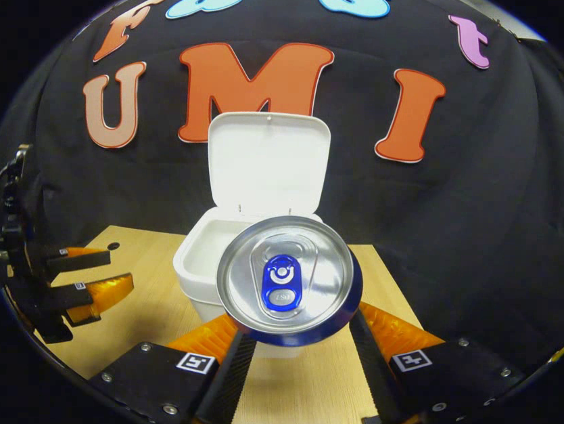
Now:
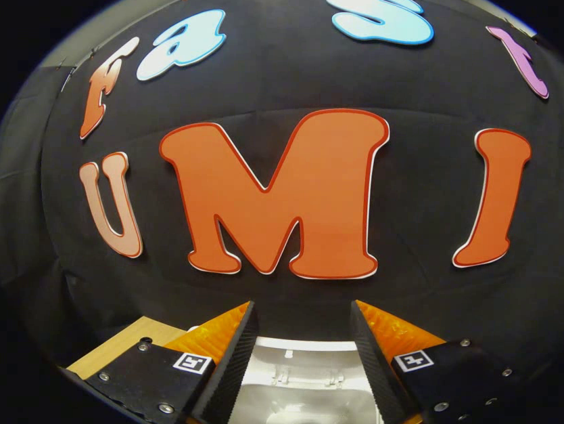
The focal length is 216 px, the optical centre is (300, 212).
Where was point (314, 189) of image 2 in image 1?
[281, 83]
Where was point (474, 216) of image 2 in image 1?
[390, 120]
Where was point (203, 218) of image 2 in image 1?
[201, 99]
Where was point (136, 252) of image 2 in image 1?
[127, 139]
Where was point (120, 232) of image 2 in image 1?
[115, 125]
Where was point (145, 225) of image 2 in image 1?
[144, 113]
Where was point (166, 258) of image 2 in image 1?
[155, 139]
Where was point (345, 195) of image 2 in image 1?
[300, 89]
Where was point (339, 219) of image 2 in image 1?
[294, 103]
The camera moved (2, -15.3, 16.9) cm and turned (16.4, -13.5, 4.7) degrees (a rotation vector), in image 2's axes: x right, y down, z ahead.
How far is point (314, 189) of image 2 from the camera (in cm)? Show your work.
In image 1: (281, 83)
Lens distortion: too large to triangulate
Depth ≈ 28.5 cm
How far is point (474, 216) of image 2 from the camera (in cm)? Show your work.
In image 1: (390, 120)
Lens distortion: too large to triangulate
Depth ≈ 27.1 cm
